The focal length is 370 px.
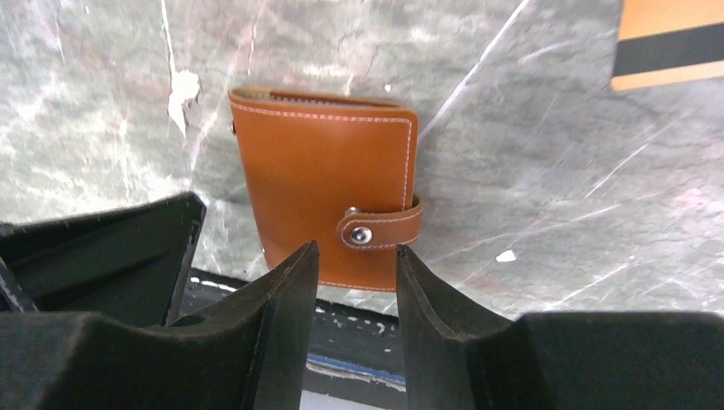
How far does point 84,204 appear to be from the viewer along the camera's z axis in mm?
222

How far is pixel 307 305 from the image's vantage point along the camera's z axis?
122 millimetres

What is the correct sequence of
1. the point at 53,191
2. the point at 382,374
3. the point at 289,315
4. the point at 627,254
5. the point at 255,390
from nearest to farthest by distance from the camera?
the point at 255,390 → the point at 289,315 → the point at 627,254 → the point at 53,191 → the point at 382,374

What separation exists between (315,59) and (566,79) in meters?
0.096

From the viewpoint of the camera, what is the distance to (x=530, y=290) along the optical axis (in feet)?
0.681

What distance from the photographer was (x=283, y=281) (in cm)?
9.9

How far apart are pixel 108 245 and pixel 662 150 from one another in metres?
0.220

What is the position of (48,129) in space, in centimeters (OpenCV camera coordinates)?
(-16.6, -3.8, 18.9)

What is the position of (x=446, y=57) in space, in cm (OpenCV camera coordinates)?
(2.9, -5.5, 13.9)

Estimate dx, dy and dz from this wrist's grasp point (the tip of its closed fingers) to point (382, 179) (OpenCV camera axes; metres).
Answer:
(0.011, -0.028, 0.001)

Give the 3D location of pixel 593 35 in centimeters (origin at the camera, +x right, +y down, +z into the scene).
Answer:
(7.8, -5.8, 12.6)

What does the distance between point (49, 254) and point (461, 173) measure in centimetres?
16.0

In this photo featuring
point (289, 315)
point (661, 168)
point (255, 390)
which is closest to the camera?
point (255, 390)

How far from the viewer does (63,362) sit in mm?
30

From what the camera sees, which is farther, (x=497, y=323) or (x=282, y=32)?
(x=282, y=32)

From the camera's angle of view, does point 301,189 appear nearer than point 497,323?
No

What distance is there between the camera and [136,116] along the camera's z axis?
17.6 centimetres

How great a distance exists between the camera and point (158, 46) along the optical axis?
0.153 m

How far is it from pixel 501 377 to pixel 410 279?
65 millimetres

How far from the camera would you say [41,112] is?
0.602ft

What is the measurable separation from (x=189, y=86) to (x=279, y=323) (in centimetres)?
12.5

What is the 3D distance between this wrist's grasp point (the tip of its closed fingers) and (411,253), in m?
0.029

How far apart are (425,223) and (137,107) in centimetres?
14.9

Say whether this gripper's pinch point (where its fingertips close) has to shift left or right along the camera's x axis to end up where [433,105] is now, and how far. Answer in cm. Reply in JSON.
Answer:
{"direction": "right", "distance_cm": 3.2}

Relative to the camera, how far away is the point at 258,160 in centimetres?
15.6

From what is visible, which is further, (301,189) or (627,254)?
(627,254)

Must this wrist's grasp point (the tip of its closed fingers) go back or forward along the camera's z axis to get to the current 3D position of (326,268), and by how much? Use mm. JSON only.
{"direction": "forward", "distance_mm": 42}
